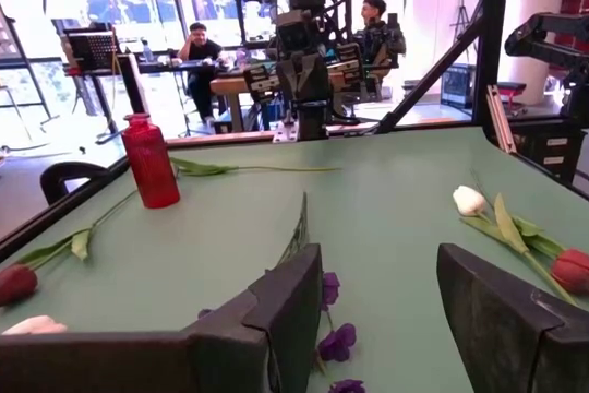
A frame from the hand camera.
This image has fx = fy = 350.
The red bottle at [143, 140] has a width of 4.9 centimeters.
Out of the green stem at [536, 265] and the red bottle at [143, 140], the one further from the camera is the red bottle.
The estimate for the length of the red bottle at [143, 140] is 13.6 centimeters.
